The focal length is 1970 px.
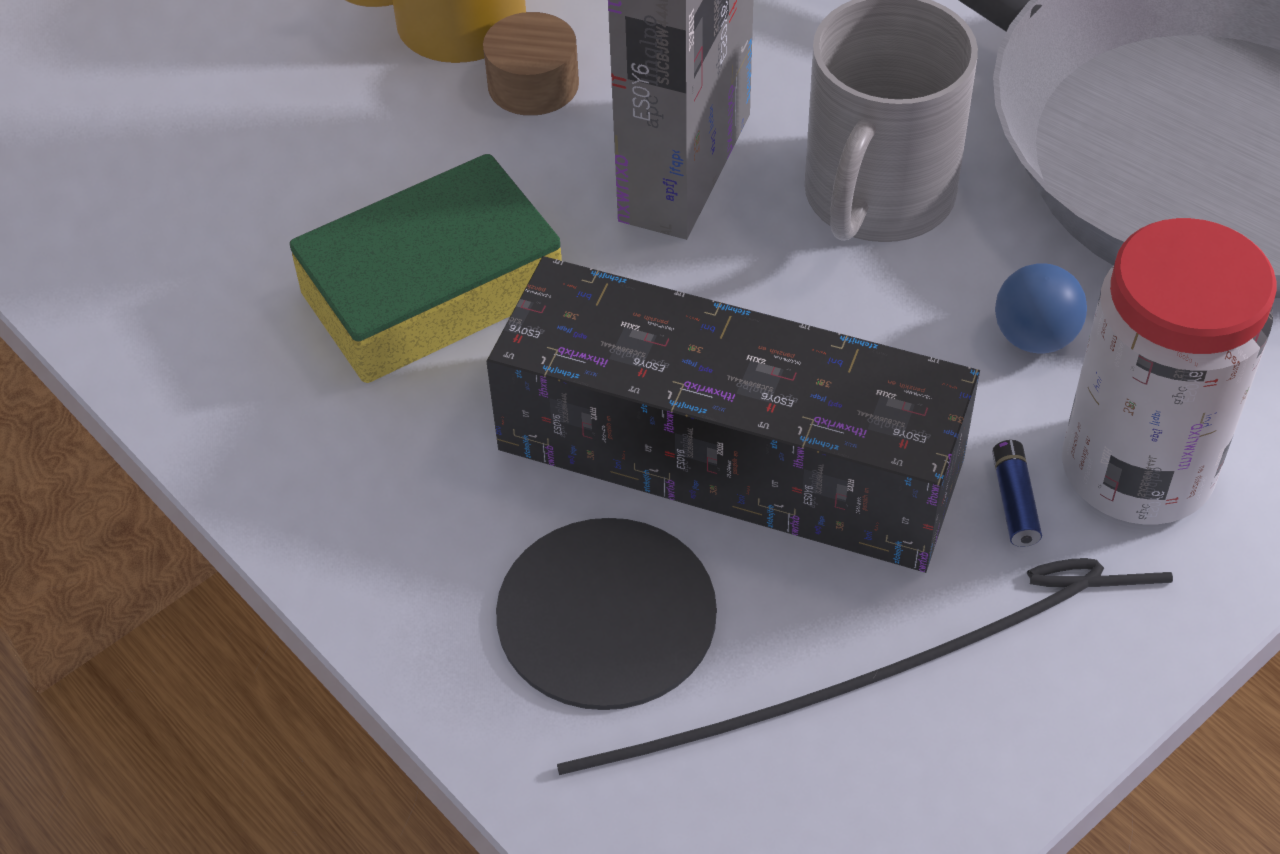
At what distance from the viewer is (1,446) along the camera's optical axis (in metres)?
1.561

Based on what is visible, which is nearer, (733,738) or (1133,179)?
(733,738)

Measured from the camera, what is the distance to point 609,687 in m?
0.834

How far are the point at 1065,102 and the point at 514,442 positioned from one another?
1.192ft

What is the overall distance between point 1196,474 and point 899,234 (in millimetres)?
212

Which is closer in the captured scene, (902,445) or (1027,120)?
(902,445)

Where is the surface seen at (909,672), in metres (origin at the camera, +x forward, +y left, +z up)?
(0.840, -0.115, -0.105)

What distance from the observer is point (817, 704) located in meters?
0.831

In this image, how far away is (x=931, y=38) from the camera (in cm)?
97.4

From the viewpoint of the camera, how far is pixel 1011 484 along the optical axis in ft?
2.893

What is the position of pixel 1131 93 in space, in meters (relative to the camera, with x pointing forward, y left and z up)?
(1.048, -0.262, 0.178)

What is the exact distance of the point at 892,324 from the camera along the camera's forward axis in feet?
3.145

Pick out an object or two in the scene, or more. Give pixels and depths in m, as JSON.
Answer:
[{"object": "coaster", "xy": [606, 613], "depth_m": 0.856}, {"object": "ball", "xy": [1041, 308], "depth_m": 0.913}]

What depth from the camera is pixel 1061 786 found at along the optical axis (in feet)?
2.642

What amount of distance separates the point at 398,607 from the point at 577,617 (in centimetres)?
8.0

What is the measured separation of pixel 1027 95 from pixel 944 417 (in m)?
0.264

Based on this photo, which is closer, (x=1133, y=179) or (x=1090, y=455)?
(x=1090, y=455)

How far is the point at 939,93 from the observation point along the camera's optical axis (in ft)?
3.021
